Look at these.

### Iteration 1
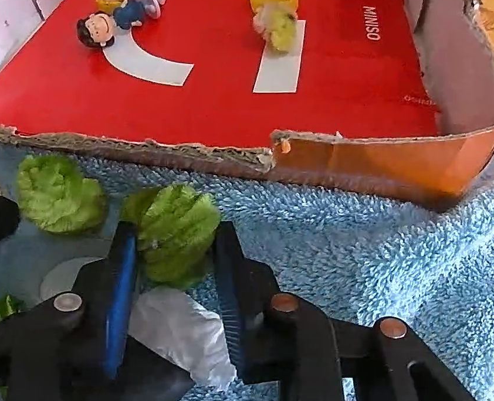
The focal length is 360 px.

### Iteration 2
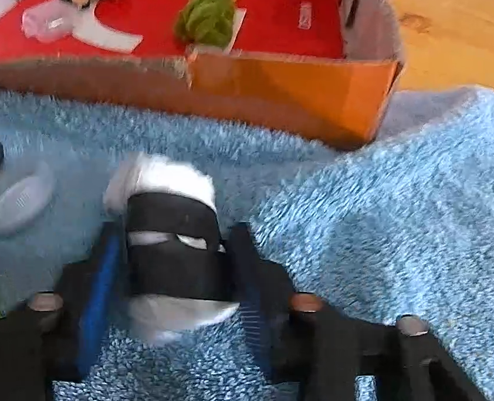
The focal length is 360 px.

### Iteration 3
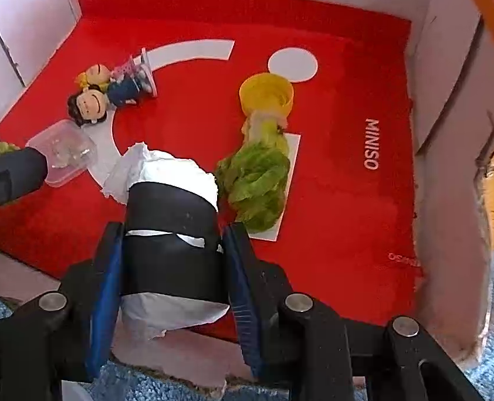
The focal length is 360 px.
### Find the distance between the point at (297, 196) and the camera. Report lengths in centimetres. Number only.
17.1

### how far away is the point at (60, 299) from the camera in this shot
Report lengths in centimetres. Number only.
7.4

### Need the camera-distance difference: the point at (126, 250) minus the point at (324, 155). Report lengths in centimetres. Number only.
-7.6

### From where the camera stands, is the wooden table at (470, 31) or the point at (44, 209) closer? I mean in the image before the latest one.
point at (44, 209)

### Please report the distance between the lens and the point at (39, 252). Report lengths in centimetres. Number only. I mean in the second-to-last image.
12.3

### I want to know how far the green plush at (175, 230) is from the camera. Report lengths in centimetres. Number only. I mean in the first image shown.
10.8

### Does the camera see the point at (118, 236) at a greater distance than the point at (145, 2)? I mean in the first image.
no

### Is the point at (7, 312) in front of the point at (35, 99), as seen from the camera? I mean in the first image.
yes

